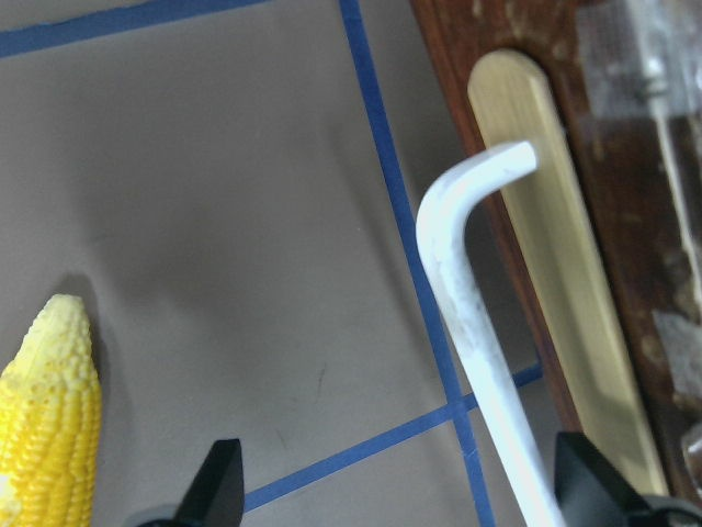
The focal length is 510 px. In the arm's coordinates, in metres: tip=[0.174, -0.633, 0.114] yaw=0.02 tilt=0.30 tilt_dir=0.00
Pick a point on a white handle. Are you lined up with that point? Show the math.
White handle: at (446, 205)
Where the gripper would land: (316, 351)
Error right in the image ≈ 0.000 m
Error up in the image ≈ 0.075 m
Image right, in the arm's axes = (cos(yaw), sin(yaw)) = (cos(0.02), sin(0.02)) = (1.000, 0.020)
Image up, in the arm's axes = (-sin(yaw), cos(yaw)) = (-0.020, 1.000)
Move = error right * image right + error up * image up = 0.000 * (1.000, 0.020) + 0.075 * (-0.020, 1.000) = (-0.002, 0.075) m
Goal = tip + move = (0.174, -0.633) + (-0.002, 0.075) = (0.172, -0.558) m
Length of the move = sqrt((-0.002)^2 + 0.075^2) = 0.075 m
Lined up (within 0.02 m)? 0.075 >= 0.02, so no
